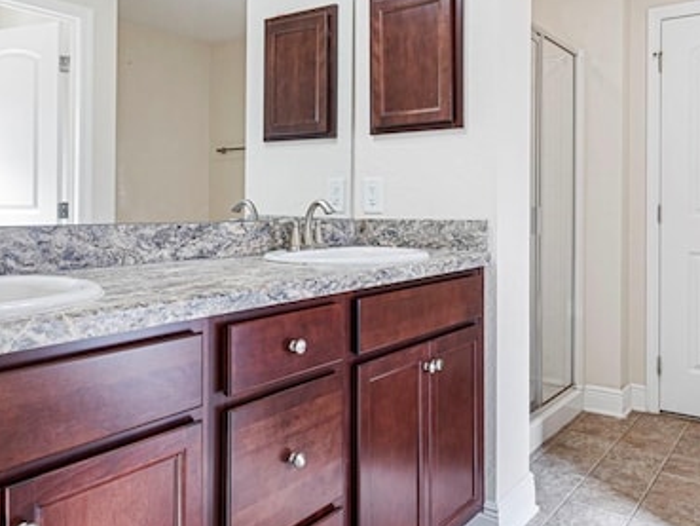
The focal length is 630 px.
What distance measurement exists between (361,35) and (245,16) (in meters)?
0.45

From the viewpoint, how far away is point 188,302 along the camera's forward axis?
3.38 ft

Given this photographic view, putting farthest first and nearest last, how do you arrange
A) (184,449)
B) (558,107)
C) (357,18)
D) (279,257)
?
(558,107) > (357,18) > (279,257) > (184,449)

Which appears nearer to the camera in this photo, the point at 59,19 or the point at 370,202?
the point at 59,19

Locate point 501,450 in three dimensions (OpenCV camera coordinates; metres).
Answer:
(0.47, 0.57, 1.98)

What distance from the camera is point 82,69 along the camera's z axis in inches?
59.0

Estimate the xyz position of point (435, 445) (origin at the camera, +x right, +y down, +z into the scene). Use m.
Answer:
(0.22, 0.47, 1.67)

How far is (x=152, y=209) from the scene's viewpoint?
1673mm

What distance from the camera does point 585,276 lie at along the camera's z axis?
3.12 metres

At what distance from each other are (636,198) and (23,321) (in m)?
2.90

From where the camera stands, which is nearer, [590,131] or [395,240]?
[395,240]

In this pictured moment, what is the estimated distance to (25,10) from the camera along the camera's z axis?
1.36 metres

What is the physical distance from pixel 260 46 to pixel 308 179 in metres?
0.45

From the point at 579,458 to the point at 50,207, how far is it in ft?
6.99

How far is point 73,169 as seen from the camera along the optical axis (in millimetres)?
1503

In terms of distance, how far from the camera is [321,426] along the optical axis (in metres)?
1.33

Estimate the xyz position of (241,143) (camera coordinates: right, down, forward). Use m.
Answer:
(-0.32, -0.36, 1.86)

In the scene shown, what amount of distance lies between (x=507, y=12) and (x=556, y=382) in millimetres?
1765

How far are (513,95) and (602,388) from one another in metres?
1.77

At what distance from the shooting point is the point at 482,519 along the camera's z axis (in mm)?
1968

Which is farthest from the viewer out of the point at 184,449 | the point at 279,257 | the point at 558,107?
the point at 558,107

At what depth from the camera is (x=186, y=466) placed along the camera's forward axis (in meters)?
1.06

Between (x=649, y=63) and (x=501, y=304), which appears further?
(x=649, y=63)
